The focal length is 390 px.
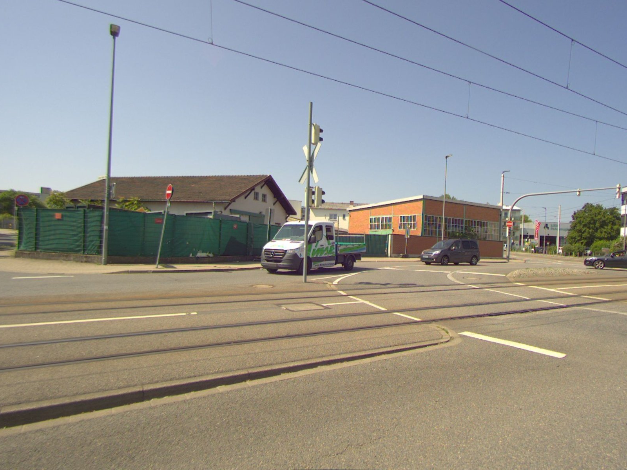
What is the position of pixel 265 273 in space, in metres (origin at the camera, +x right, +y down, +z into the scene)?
(-1.80, 1.43, 14.77)

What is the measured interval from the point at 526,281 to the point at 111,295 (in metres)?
13.2

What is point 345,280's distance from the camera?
12.7 m

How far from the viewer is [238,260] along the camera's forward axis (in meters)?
20.0

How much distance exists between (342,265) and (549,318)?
13.2m

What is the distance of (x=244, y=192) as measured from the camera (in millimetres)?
37514

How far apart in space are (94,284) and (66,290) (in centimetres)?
117

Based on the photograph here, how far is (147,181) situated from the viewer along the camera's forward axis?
42.0 m

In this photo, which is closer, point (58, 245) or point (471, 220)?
point (58, 245)

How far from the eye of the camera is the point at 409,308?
8.00 meters

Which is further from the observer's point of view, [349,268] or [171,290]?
[349,268]

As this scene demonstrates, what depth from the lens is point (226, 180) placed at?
38438 mm

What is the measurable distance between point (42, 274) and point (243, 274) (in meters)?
6.26

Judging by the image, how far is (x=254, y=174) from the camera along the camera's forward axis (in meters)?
39.6

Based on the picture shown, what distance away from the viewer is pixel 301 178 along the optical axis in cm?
1231

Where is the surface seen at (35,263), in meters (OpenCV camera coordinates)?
(-10.69, 1.05, 15.46)

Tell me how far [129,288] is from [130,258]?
24.6 feet

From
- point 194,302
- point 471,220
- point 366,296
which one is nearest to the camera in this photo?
point 194,302

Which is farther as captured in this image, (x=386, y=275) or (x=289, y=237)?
(x=289, y=237)

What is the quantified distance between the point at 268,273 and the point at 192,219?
19.2ft

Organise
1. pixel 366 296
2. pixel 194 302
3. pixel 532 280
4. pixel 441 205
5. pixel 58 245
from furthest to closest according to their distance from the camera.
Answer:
pixel 441 205 → pixel 58 245 → pixel 532 280 → pixel 366 296 → pixel 194 302

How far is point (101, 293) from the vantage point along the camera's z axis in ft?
28.9

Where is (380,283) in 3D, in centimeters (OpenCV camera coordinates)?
(211, 148, 1209)
